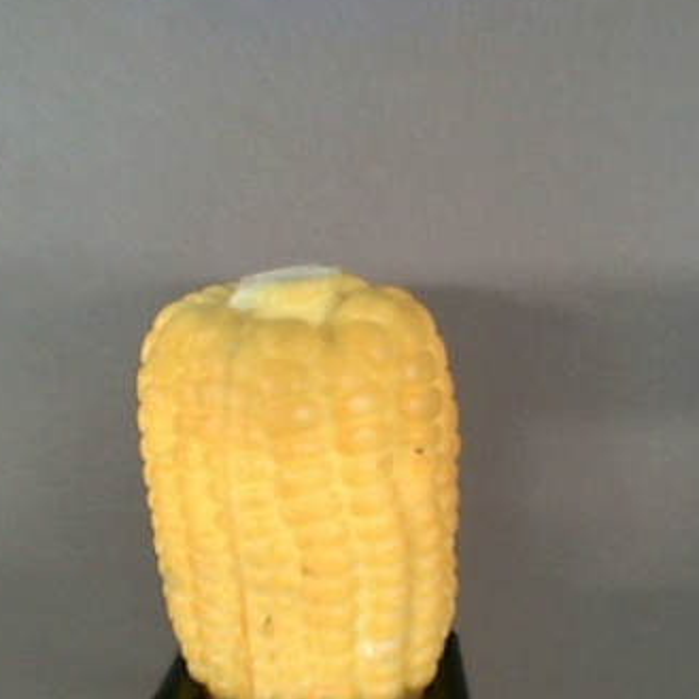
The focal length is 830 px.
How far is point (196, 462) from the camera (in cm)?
11.4
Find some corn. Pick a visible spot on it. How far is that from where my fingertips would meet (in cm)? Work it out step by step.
Where the fingertips would meet: at (327, 678), depth ≈ 16.4 cm
Corn: at (298, 406), depth ≈ 11.0 cm
Forward = object depth - fingertip depth = 11.0 - 16.4 = -5.4 cm
Right of the fingertips ≈ 0.0 cm
Down from the fingertips ≈ -5.6 cm
Straight-line distance = sqrt(forward^2 + right^2 + down^2) = sqrt((-5.4)^2 + 0.0^2 + (-5.6)^2) = 7.8 cm
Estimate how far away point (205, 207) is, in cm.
17.6
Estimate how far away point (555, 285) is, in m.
0.178
